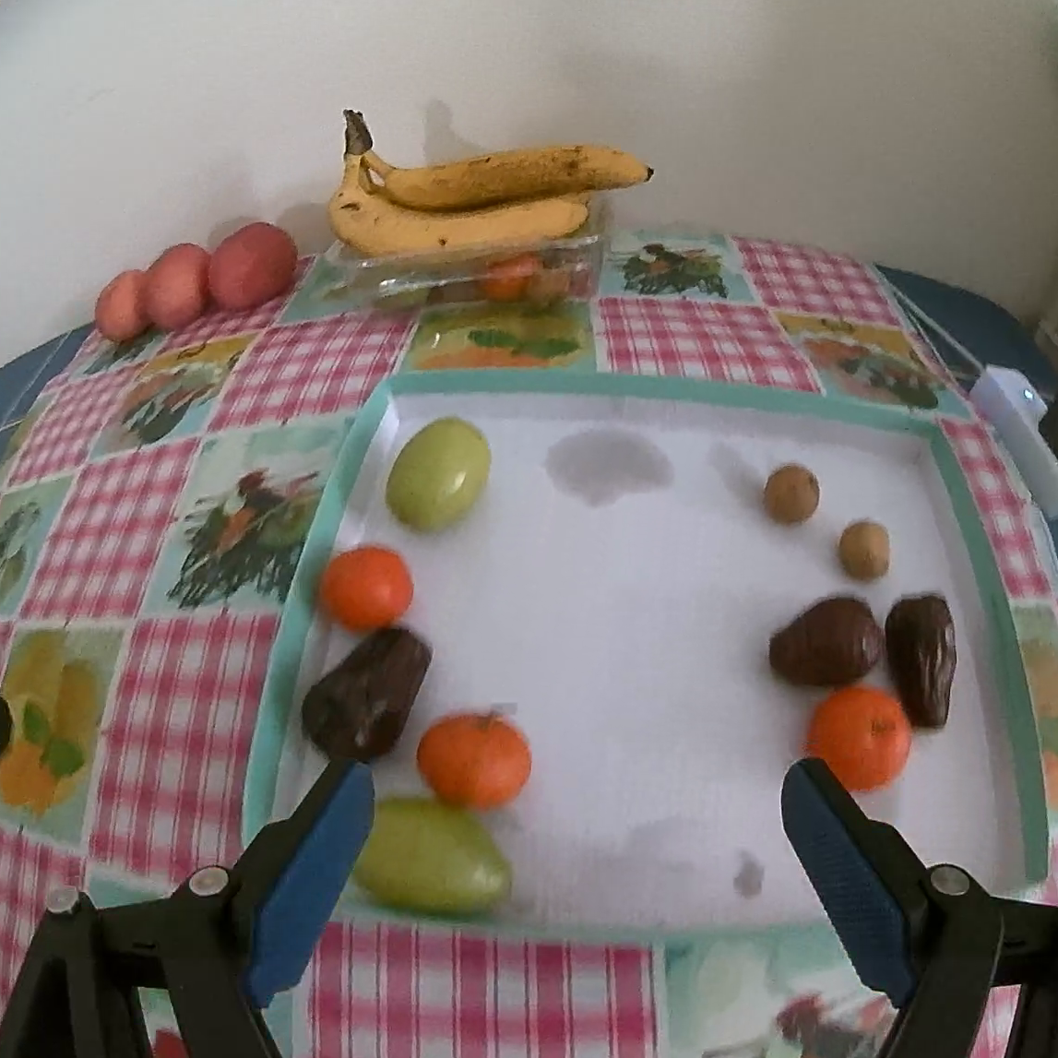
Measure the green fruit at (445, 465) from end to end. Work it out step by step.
Physical size ≈ 5.0 cm
Endpoints: (404, 523), (473, 426)
Size in pixels = √((473 - 404)² + (523 - 426)²) = 119 px
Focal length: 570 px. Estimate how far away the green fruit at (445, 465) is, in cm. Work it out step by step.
Depth = focal length · physical size / size in pixels = 570 · 5.0 / 119 = 23.9 cm
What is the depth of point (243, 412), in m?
0.30
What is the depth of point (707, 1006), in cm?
15.7
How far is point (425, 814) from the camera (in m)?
0.16
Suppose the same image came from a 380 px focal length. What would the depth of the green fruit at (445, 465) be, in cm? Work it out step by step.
Depth = focal length · physical size / size in pixels = 380 · 5.0 / 119 = 16.0 cm
